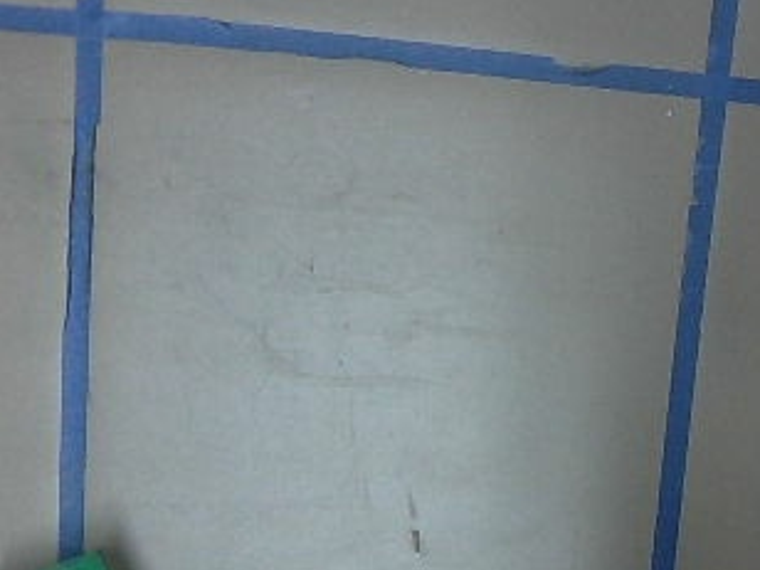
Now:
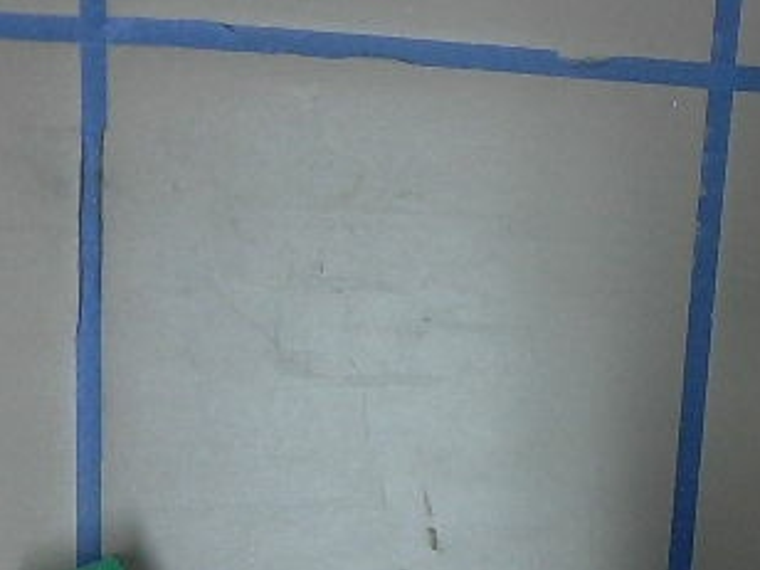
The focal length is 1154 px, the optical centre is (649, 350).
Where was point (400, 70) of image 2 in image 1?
[396, 72]
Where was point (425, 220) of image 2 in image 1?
[417, 223]
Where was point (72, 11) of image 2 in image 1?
[69, 4]
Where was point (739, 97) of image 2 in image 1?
[731, 108]
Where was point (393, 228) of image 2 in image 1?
[385, 229]
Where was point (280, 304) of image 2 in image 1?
[269, 303]
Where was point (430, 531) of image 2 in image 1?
[414, 533]
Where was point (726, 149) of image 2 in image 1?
[719, 159]
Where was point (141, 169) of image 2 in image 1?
[134, 164]
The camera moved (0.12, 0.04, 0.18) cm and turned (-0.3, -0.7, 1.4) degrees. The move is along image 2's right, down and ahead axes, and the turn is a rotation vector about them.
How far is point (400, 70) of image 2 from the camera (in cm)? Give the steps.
In image 1: (396, 72)
Lens distortion: small
Without the rotation = (396, 72) rotated by (0.3, 0.7, -1.4) degrees = (404, 72)
Disparity in x = 404 − 400 = 4 px, too small to triangulate
Estimated depth ≈ 44.2 cm
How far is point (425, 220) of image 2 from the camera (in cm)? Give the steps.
In image 1: (417, 223)
Lens distortion: small
Without the rotation = (417, 223) rotated by (0.3, 0.7, -1.4) degrees = (428, 223)
Disparity in x = 428 − 425 = 3 px, too small to triangulate
Estimated depth ≈ 45.1 cm
